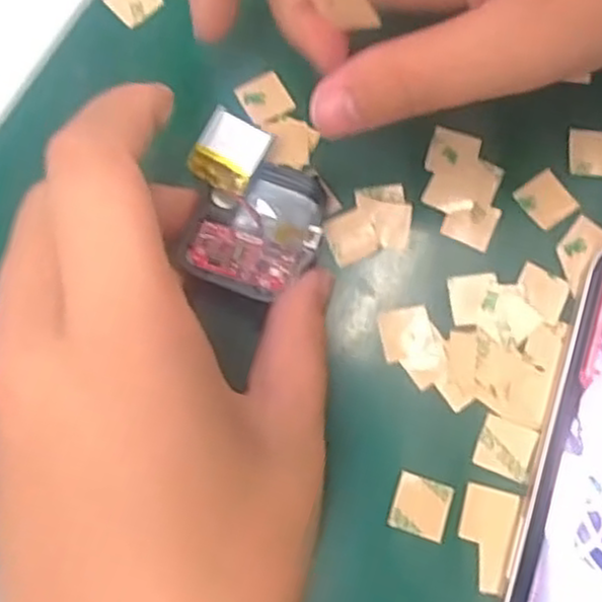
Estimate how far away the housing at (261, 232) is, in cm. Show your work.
Edges: (284, 165), (235, 292)
Physical size ≈ 4.1 cm
Size in the image = sqrt((284 - 235)^2 + (292 - 165)^2) = 136 px
Focal length ≈ 750 px
Distance = focal length * physical size / size in the image = 750 * 4.1 / 136 = 22.6 cm
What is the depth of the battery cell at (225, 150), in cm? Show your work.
Edges: (247, 122), (210, 187)
Physical size ≈ 2.2 cm
Size in the image = sqrt((247 - 210)^2 + (187 - 122)^2) = 75 px
Distance = focal length * physical size / size in the image = 750 * 2.2 / 75 = 22.0 cm
